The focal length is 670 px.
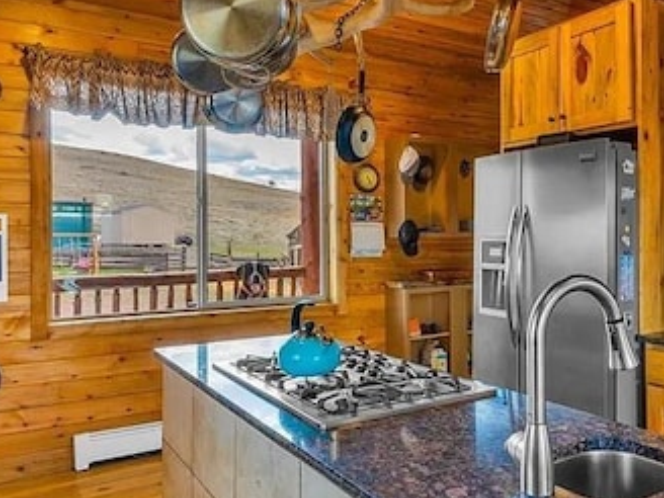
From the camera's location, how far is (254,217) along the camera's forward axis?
15.4 feet

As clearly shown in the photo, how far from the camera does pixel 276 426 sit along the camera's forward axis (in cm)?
169

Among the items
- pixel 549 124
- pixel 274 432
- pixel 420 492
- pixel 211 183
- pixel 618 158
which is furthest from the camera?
pixel 211 183

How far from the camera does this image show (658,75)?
284cm

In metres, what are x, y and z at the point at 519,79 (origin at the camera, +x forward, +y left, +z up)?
(3.56, -1.04, 0.94)

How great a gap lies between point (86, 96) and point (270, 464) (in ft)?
9.39

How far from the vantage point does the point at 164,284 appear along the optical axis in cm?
441

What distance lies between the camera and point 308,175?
4.88 metres

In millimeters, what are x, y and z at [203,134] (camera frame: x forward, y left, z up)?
(4470, 788, 735)

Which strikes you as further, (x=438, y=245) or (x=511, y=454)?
(x=438, y=245)

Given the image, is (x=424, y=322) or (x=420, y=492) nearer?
(x=420, y=492)

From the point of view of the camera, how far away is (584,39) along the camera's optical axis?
10.2ft

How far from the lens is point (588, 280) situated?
1182 millimetres

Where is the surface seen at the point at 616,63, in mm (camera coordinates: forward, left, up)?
(2919, -1330, 871)

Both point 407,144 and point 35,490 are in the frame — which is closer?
point 35,490

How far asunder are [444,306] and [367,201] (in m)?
1.00

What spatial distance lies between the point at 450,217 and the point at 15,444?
3098 mm

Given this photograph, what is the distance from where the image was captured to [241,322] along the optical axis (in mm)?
4477

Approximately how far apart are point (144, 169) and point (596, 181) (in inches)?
109

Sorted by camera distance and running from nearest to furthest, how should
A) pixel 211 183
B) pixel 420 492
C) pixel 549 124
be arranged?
pixel 420 492, pixel 549 124, pixel 211 183

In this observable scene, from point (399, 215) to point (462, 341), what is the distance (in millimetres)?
1071

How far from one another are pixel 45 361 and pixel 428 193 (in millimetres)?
2739

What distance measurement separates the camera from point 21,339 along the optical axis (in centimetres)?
396
